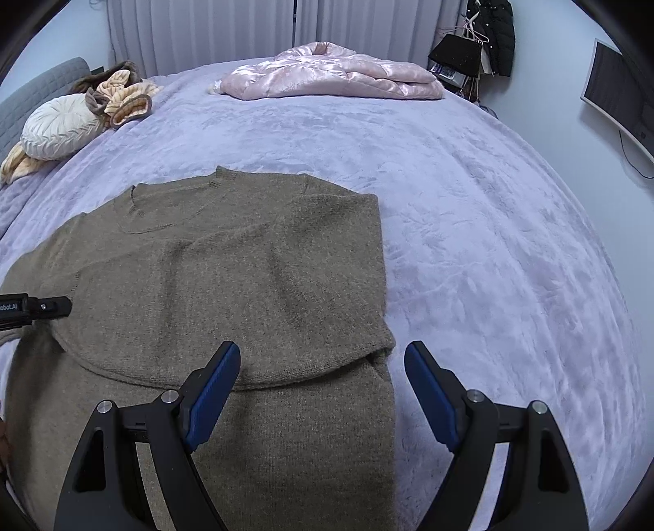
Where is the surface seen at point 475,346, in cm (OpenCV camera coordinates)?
(11.6, 5.0, 15.7)

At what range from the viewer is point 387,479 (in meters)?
0.106

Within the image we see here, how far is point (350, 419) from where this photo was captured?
0.129m

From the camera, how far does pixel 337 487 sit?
10.5 cm

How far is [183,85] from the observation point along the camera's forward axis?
0.645 metres

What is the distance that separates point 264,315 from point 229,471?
0.105m

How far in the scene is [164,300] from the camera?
169 millimetres

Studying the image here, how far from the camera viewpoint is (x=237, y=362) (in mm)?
114

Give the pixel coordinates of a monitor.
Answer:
[621,94]

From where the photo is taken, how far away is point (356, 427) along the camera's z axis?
126mm

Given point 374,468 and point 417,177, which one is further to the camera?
point 417,177

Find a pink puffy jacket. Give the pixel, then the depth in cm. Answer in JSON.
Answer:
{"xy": [335, 77], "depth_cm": 42.4}

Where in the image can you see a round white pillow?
(57, 126)

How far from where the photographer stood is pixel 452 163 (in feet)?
0.996

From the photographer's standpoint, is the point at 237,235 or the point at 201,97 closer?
the point at 237,235

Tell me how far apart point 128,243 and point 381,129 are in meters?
0.377

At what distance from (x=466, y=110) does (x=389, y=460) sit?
2.691 ft

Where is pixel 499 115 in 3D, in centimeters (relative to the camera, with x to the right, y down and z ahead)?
(122.2, -111.3, 110.6)

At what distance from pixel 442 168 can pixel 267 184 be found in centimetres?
23.5

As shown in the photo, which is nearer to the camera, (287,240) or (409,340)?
(409,340)
